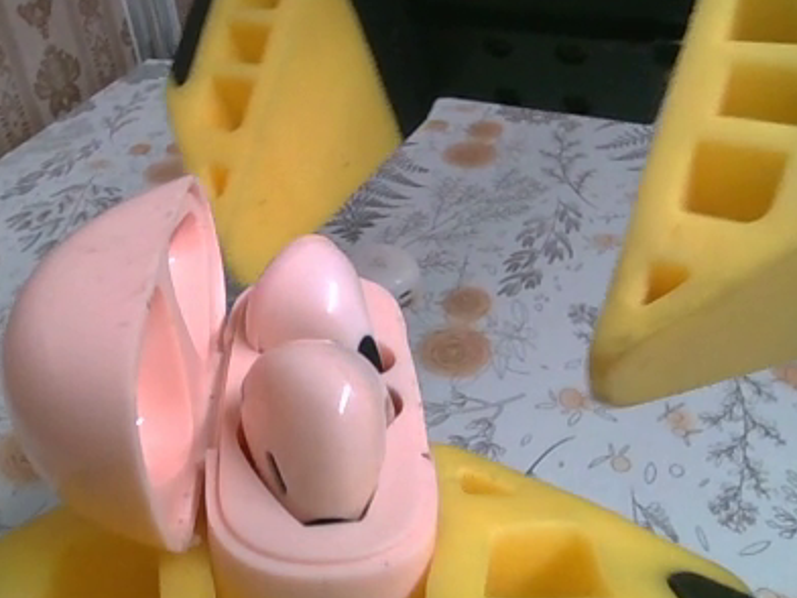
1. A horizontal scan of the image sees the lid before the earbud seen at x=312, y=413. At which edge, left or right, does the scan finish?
Right
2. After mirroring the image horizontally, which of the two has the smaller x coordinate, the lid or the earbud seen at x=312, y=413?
The earbud
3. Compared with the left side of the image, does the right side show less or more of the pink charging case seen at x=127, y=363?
Less
